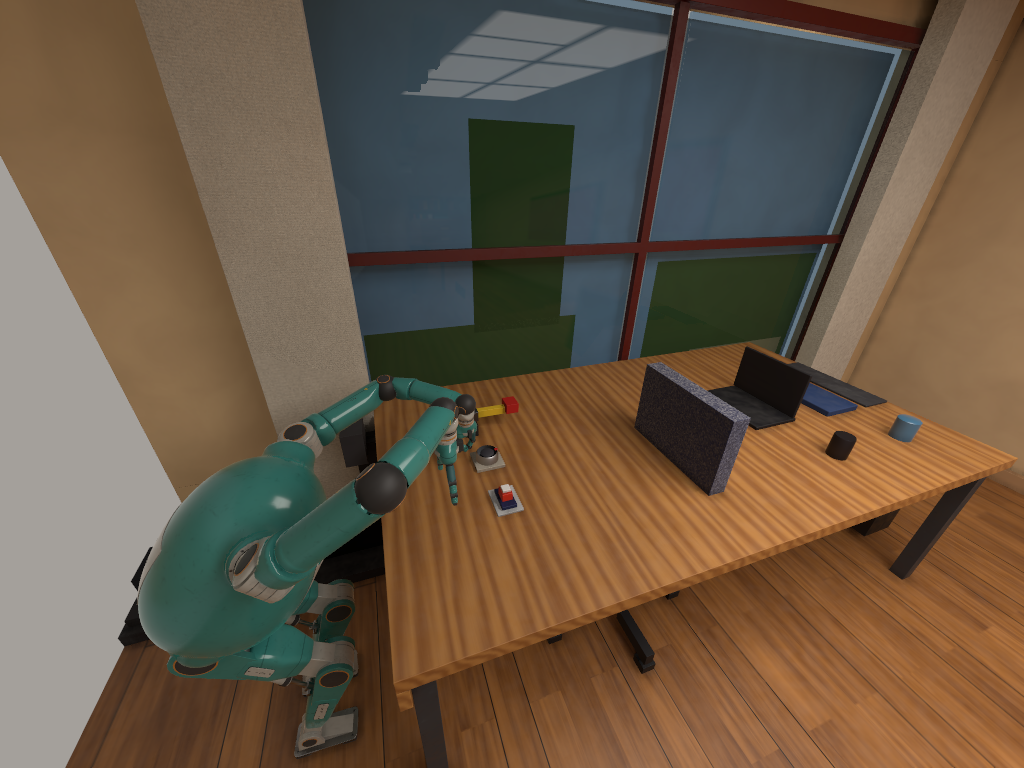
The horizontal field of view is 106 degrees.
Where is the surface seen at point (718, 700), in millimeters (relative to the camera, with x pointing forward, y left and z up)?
(1477, -784, -1202)

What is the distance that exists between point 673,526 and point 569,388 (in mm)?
924

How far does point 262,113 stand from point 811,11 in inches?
92.72

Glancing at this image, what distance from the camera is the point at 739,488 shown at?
4.566 feet

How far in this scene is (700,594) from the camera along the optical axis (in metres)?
1.852

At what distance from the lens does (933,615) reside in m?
1.783

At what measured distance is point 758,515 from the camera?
4.204 ft

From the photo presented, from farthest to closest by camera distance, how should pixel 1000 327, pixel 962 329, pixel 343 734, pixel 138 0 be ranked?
pixel 962 329 > pixel 1000 327 > pixel 343 734 > pixel 138 0

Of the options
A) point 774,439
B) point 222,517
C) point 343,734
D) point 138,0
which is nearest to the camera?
point 222,517

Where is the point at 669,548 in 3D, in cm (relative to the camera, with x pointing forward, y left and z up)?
(116.1, -47.0, -49.1)

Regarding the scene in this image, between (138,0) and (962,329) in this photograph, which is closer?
(138,0)

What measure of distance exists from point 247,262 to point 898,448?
8.652 ft

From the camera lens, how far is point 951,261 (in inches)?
105.11

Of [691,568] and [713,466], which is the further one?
[713,466]

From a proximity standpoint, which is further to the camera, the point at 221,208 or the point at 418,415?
the point at 418,415

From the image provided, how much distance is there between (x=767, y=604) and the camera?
5.953 ft

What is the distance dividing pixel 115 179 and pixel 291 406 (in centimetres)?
94.2

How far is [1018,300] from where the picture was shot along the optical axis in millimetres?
2416

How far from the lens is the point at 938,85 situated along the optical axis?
1.995 metres

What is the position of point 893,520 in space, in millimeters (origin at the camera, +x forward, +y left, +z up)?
(2280, -2237, -801)

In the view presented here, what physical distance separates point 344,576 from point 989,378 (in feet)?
13.575

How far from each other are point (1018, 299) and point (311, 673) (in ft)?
13.726

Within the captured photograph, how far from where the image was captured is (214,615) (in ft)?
2.800
